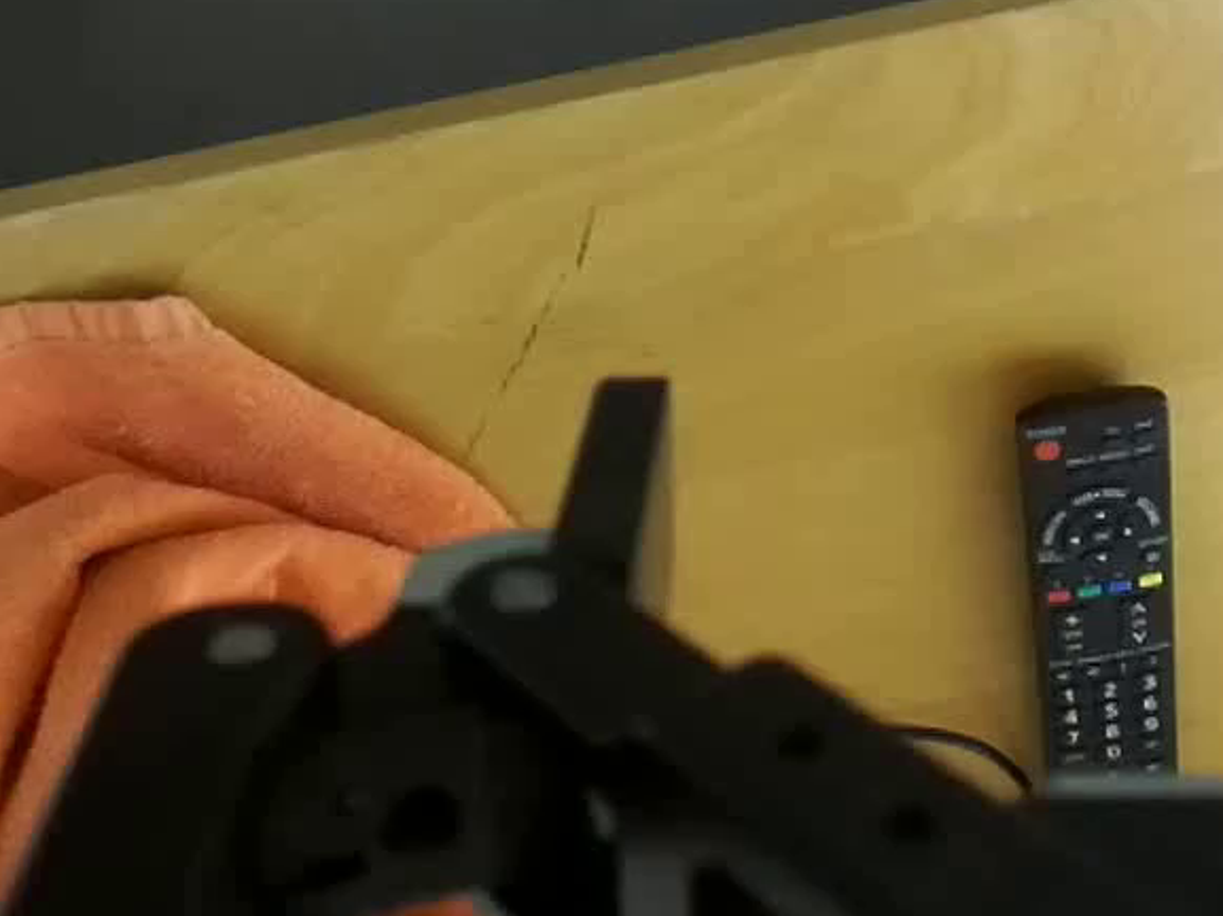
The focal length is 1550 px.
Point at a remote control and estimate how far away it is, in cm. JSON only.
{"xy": [1092, 439], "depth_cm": 50.0}
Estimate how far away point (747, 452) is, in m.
0.519
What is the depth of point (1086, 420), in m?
0.497
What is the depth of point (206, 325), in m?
0.467
